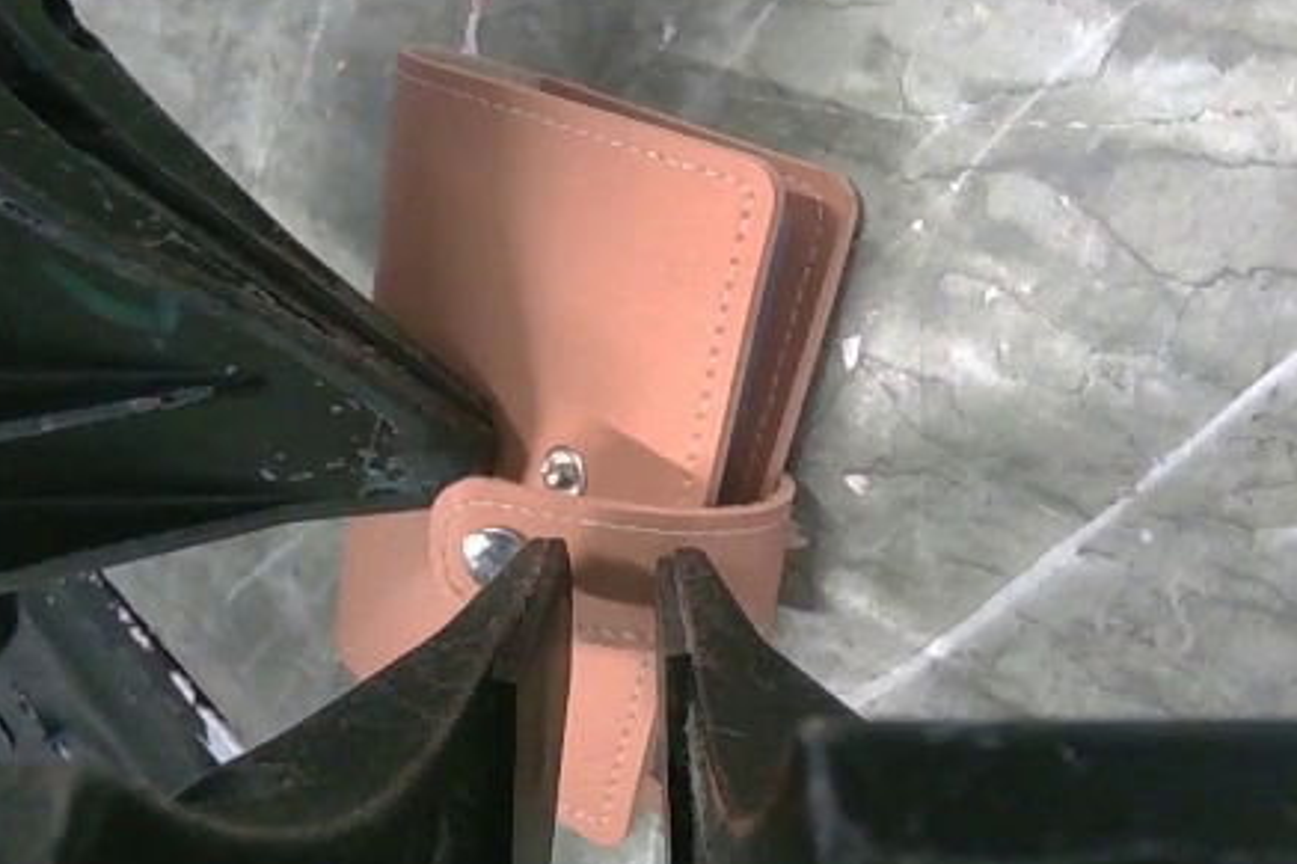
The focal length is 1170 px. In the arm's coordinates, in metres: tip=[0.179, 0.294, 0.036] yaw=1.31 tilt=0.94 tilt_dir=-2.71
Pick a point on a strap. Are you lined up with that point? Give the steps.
Strap: at (636, 524)
Going straight down, the gripper lands at: (635, 556)
Error right in the image ≈ -0.001 m
Error up in the image ≈ 0.004 m
Image right, in the arm's axes = (cos(yaw), sin(yaw)) = (cos(1.31), sin(1.31)) = (0.258, 0.966)
Image up, in the arm's axes = (-sin(yaw), cos(yaw)) = (-0.966, 0.258)
Move = error right * image right + error up * image up = -0.001 * (0.258, 0.966) + 0.004 * (-0.966, 0.258) = (-0.004, 0.000) m
Goal = tip + move = (0.179, 0.294) + (-0.004, 0.000) = (0.175, 0.294) m
Length of the move = sqrt((-0.004)^2 + 0.000^2) = 0.004 m
Lined up (within 0.02 m)? 0.004 < 0.02, so yes
